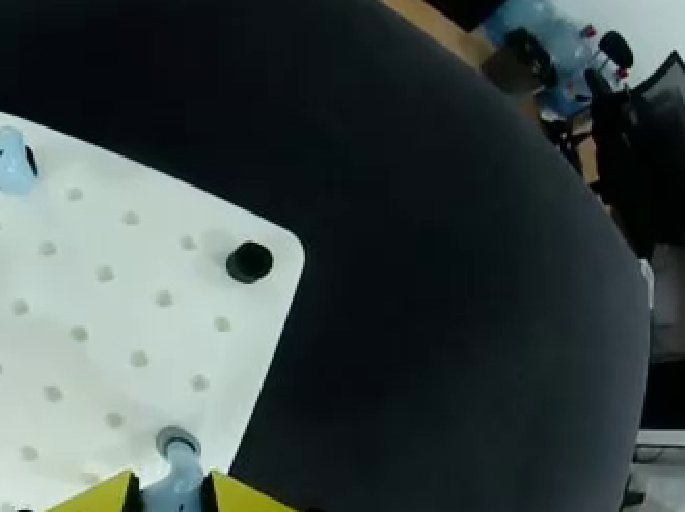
In this image, the depth of point 430,183 is roughly 8.1 inches.
The camera's distance to point 416,57 comes out to 9.2 inches.
The z-distance from the camera to point 158,382 is 4.7 inches.
The real-world distance between point 158,382 and point 416,57 is approximately 8.5 inches.
distance from point 52,440 to point 353,50 is roughly 8.4 inches
The distance separating point 364,423 and point 430,183 is roughly 4.4 inches.
The distance from the camera to point 52,440 is 3.9 inches.
